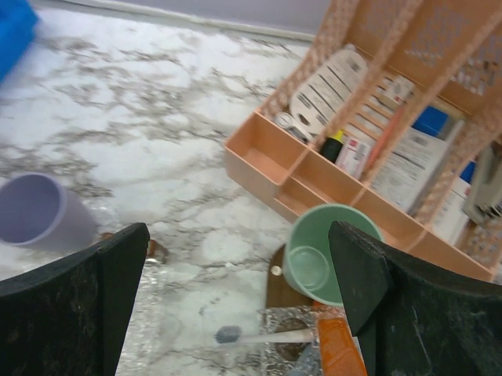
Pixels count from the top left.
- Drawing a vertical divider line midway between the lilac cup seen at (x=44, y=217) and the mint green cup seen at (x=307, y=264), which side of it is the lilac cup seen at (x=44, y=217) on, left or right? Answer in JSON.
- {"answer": "left"}
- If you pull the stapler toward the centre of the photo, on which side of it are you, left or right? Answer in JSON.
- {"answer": "left"}
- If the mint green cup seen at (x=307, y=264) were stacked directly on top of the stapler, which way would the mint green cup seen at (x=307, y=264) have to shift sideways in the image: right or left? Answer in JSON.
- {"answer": "right"}
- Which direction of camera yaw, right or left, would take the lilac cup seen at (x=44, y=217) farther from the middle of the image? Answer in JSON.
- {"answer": "right"}
